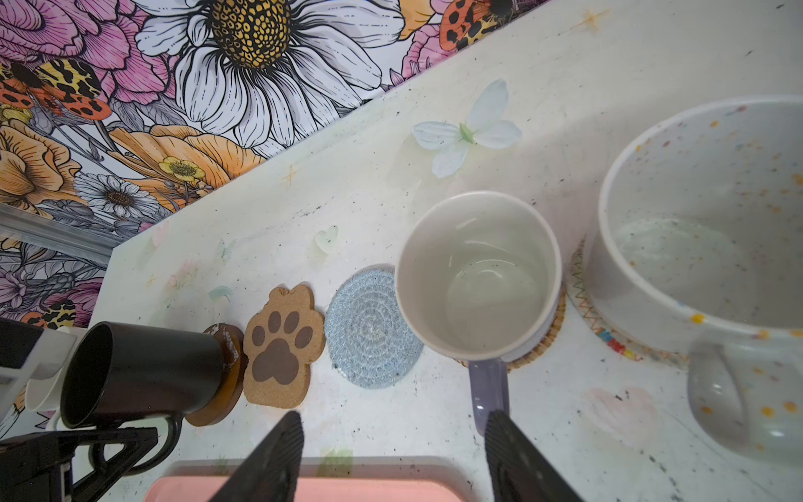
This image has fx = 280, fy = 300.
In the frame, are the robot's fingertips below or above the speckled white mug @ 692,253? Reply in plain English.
In the frame, the robot's fingertips are below the speckled white mug @ 692,253.

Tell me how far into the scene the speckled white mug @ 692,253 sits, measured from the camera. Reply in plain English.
The estimated depth of the speckled white mug @ 692,253 from the camera is 17.1 centimetres.

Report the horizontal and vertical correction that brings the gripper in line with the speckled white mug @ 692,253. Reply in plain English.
In the plane at right angles to the fingers, the tool must move to align with the speckled white mug @ 692,253 by 18.1 centimetres to the right and 1.6 centimetres up.

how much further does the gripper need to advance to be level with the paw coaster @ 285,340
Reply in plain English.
Only counting the approach direction, the paw coaster @ 285,340 is forward of the fingertip plane by 17.2 centimetres.

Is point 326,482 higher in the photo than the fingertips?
No.

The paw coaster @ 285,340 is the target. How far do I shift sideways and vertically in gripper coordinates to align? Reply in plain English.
The in-plane displacement from the gripper axis to the paw coaster @ 285,340 amounts to 11.9 centimetres to the left and 11.8 centimetres down.

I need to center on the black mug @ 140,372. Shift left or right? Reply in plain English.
To line up with the black mug @ 140,372, the gripper must shift left.

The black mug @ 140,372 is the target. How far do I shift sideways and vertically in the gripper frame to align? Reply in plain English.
In the gripper's own frame, pointing the fingers straight at the black mug @ 140,372 calls for a shift of 22.4 centimetres to the left and 10.2 centimetres down.

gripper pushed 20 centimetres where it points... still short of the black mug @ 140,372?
No

